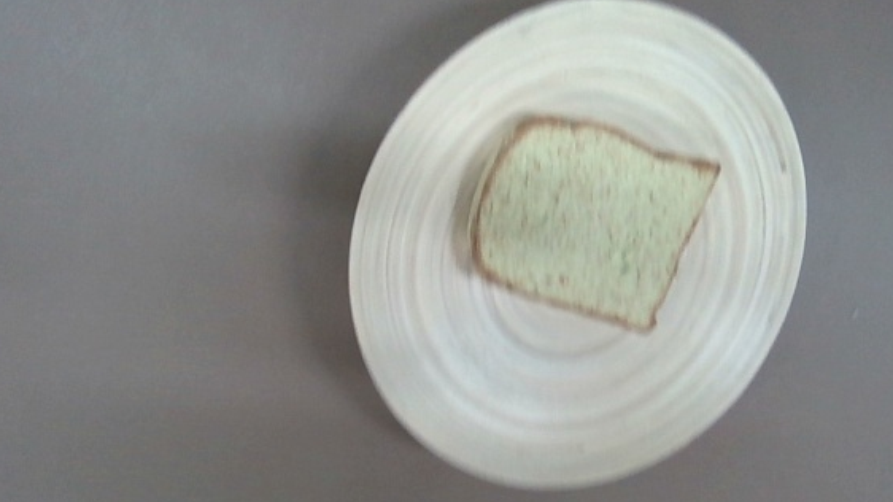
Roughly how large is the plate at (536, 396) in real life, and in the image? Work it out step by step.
Actual size: about 30.7 cm
Opposite edges: (464, 469), (691, 15)
Size in pixels = sqrt((691 - 464)^2 + (469 - 15)^2) = 508 px
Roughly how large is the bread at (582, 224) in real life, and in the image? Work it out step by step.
Actual size: about 10.9 cm
Opposite edges: (556, 304), (614, 131)
Size in pixels = sqrt((614 - 556)^2 + (304 - 131)^2) = 182 px
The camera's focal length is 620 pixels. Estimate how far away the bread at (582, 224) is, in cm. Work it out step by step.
Depth = focal length * actual size / size in pixels = 620 * 10.9 / 182 = 37.1 cm
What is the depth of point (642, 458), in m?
0.449
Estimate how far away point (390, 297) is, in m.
0.361
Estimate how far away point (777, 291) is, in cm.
42.6
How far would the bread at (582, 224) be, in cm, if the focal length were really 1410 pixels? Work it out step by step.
Depth = focal length * actual size / size in pixels = 1410 * 10.9 / 182 = 84.4 cm
